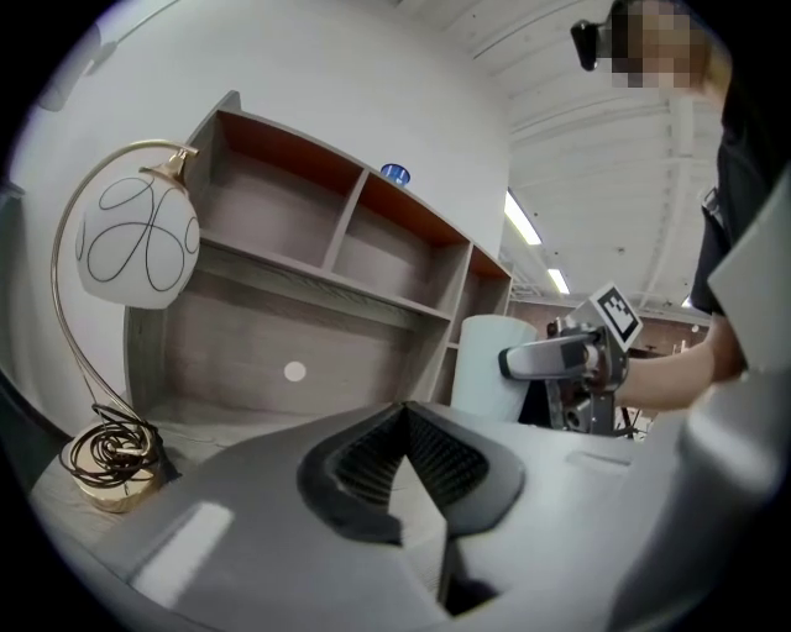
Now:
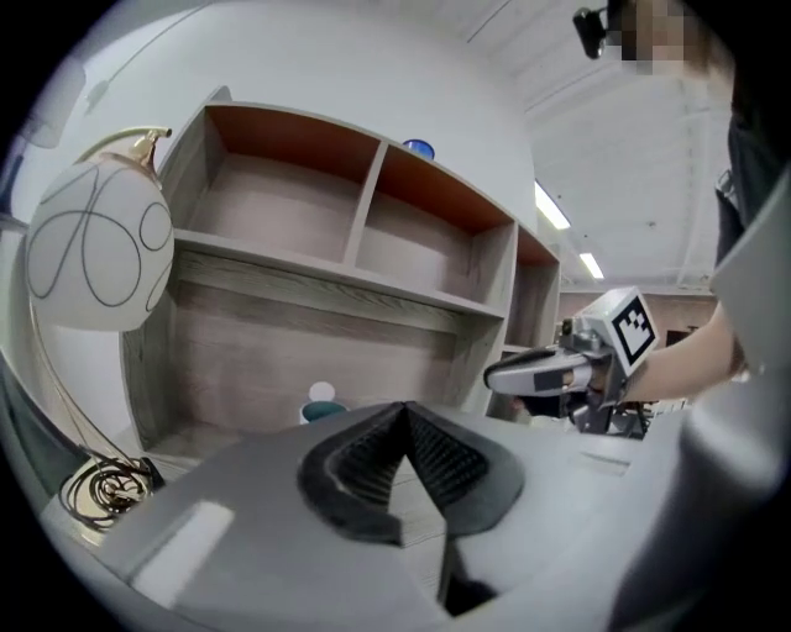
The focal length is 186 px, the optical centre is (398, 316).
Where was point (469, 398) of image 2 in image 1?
[418, 385]
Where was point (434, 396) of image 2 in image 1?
[391, 383]
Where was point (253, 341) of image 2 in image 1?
[240, 323]
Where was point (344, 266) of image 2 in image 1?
[323, 270]
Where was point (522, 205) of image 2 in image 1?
[487, 224]
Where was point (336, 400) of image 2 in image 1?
[306, 379]
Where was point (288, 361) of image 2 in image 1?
[268, 342]
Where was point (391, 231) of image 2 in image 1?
[366, 240]
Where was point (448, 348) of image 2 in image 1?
[404, 342]
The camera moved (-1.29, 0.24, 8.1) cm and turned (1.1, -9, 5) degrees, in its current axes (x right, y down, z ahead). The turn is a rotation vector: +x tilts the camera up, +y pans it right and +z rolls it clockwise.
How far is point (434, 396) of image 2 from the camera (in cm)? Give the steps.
Match in image 1: (391, 383)
Lens distortion: small
With the camera's turn undone = (391, 383) rotated by (-1.1, 9, -5) degrees = (426, 387)
Disparity in y = 387 - 396 = -9 px, too small to triangulate
Depth by eye ~ 44.4 cm
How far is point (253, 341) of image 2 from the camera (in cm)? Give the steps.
Match in image 1: (240, 323)
Lens distortion: too large to triangulate
Depth by eye ~ 28.3 cm
